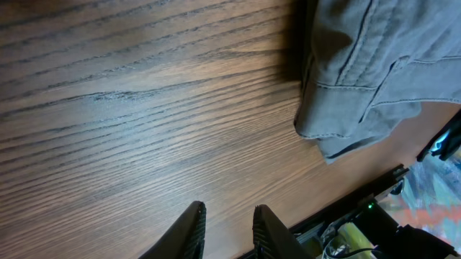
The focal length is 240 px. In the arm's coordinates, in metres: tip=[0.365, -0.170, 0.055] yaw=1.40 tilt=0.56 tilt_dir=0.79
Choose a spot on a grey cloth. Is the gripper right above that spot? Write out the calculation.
Grey cloth: at (351, 89)
Where the gripper would land: (179, 119)
Error right in the picture ≈ 0.100 m
Error up in the picture ≈ 0.010 m
Picture right, in the arm's axes = (cos(yaw), sin(yaw)) = (cos(1.40), sin(1.40)) = (0.170, 0.985)
Picture up, in the arm's axes = (-sin(yaw), cos(yaw)) = (-0.985, 0.170)
Move = error right × picture right + error up × picture up = 0.100 × (0.170, 0.985) + 0.010 × (-0.985, 0.170) = (0.007, 0.100) m
Goal = tip + move = (0.365, -0.170) + (0.007, 0.100) = (0.372, -0.070) m
Distance to move = √(0.007² + 0.100²) = 0.100 m
Lined up (within 0.02 m)? 0.100 ≥ 0.02, so no
